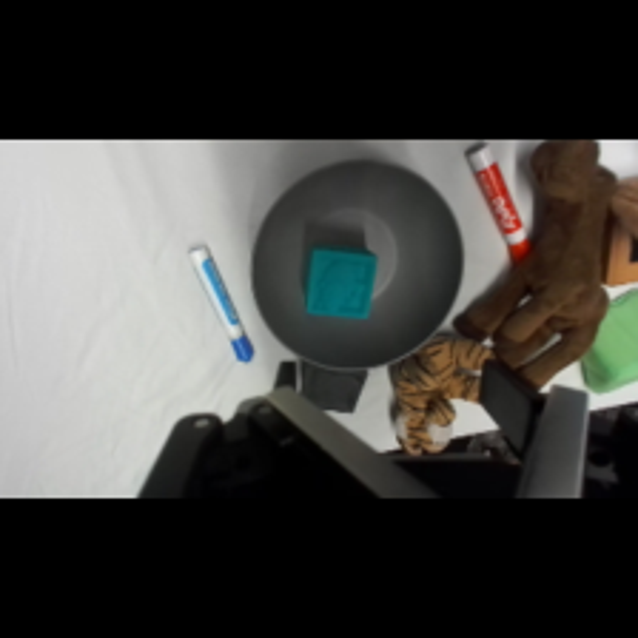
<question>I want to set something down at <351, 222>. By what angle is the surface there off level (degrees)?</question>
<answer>2</answer>
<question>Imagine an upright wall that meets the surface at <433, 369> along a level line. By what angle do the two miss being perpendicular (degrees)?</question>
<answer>22</answer>
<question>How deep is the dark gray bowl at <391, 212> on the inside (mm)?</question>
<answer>52</answer>
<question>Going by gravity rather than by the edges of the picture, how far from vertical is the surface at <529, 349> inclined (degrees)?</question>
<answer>80</answer>
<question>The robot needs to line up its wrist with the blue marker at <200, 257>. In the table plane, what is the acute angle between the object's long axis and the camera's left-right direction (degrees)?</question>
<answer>72</answer>
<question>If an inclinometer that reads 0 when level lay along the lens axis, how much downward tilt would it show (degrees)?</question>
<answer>70</answer>
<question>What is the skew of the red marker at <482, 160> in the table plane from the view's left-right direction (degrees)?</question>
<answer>56</answer>
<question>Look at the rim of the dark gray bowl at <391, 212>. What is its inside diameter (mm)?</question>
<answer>166</answer>
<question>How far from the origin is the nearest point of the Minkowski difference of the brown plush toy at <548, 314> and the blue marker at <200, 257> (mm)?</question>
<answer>214</answer>
